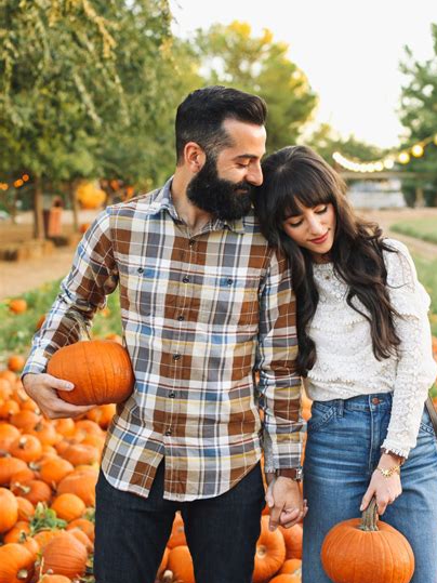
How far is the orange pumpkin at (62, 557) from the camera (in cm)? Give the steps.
Endpoints: (69, 531), (69, 578)
Physical size ≈ 20.4 cm
Apparent size = 578 - 531 = 47 px
Focal length ≈ 700 px
Depth = focal length · physical size / apparent size = 700 · 20.4 / 47 = 303.8 cm
